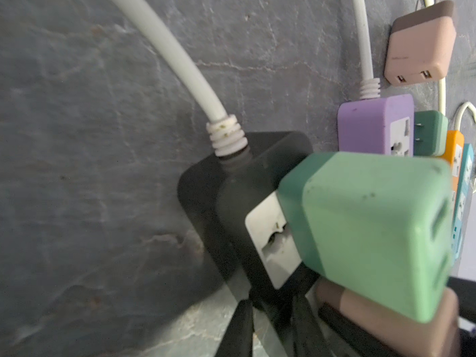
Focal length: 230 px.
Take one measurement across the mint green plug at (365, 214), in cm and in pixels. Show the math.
True span ≈ 4.2 cm
Endpoints: (360, 294), (369, 153)
Span in the image = √((369 − 360)² + (294 − 153)²) = 141 px
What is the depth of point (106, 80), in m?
0.072
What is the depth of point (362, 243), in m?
0.062
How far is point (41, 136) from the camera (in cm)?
6.4
